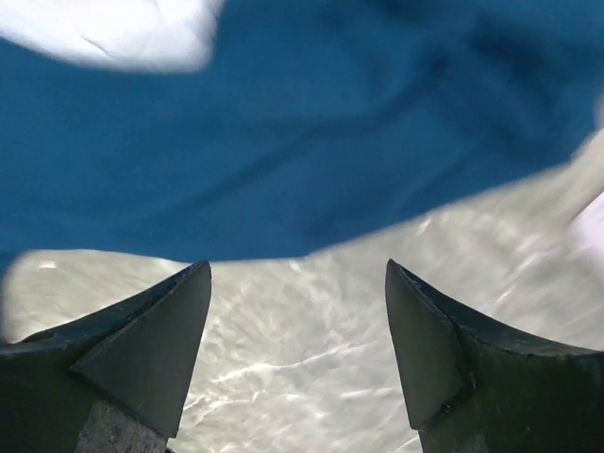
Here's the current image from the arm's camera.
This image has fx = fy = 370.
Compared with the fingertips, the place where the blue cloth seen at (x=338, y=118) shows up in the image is higher.
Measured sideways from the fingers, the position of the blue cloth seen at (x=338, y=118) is 2 centimeters to the right.
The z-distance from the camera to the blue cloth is 23 centimeters.
